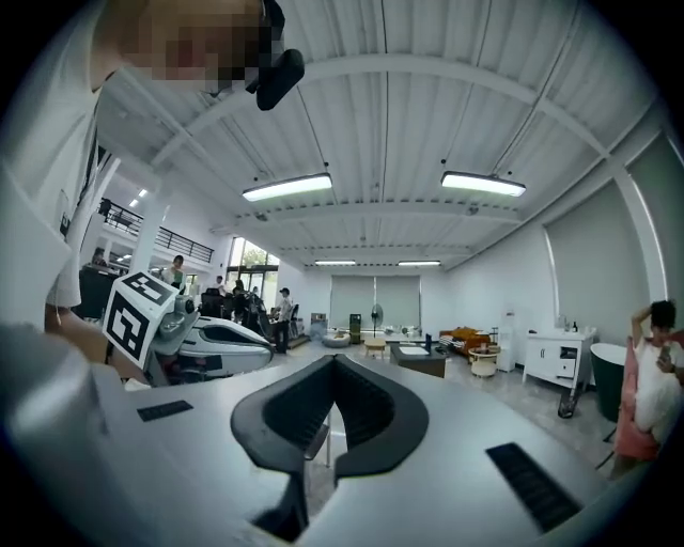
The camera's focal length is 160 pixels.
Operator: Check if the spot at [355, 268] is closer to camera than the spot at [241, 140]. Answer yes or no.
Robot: No
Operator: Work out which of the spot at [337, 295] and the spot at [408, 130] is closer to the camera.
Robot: The spot at [408, 130]
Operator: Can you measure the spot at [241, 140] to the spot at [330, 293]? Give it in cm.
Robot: 491 cm
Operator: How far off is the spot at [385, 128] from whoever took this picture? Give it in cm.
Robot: 120 cm
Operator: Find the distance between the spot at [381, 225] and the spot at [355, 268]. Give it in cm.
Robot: 268 cm
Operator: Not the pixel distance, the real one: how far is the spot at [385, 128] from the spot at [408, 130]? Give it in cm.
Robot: 23 cm
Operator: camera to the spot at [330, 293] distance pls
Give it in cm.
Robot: 564 cm
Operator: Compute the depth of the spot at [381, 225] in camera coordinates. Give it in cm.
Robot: 311 cm
